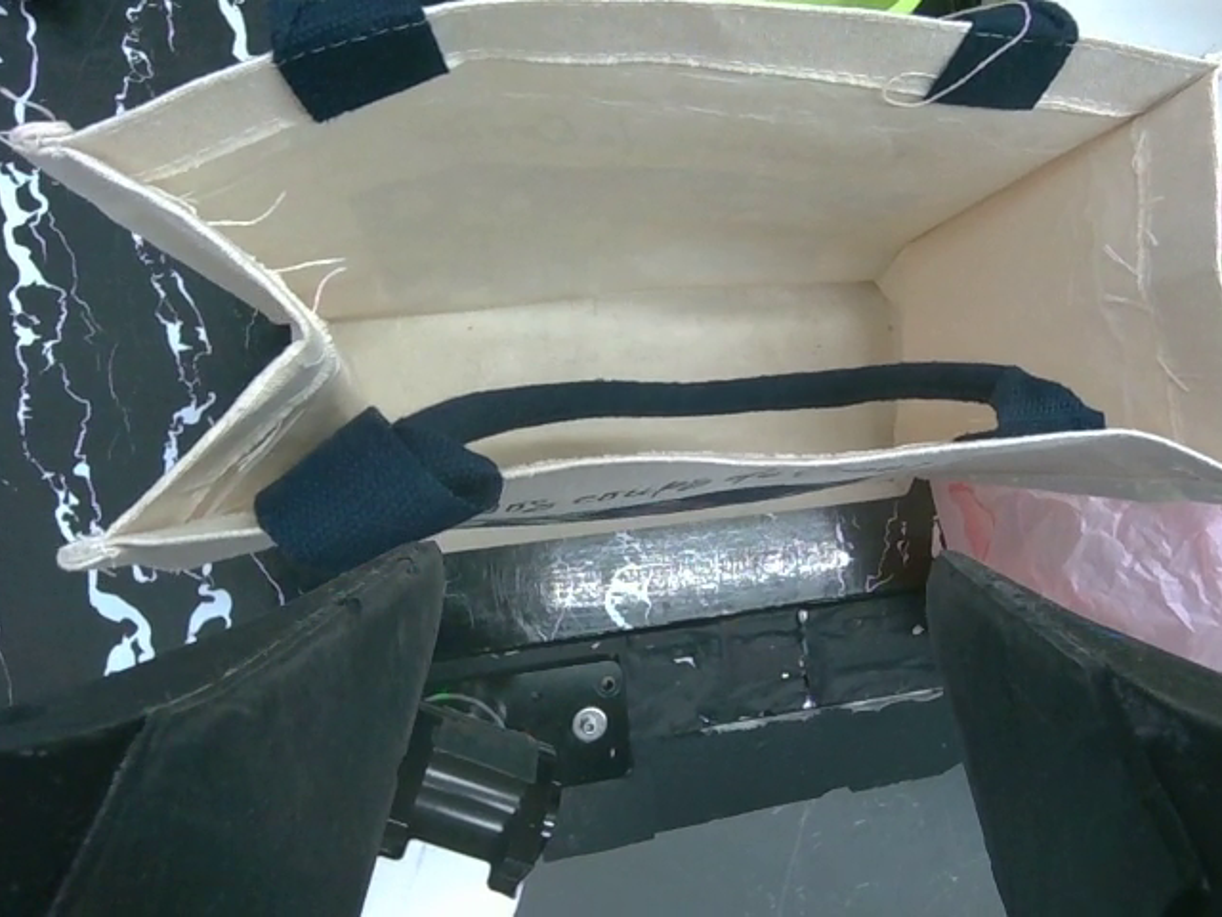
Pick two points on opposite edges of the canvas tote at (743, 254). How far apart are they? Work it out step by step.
True span ≈ 29.5 cm
Edge pixels: (229, 290), (1218, 221)
Span in the image = sqrt((1218 - 229)^2 + (290 - 221)^2) = 991 px
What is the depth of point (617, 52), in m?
0.230
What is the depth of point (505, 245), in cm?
37.5
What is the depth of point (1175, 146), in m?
0.267
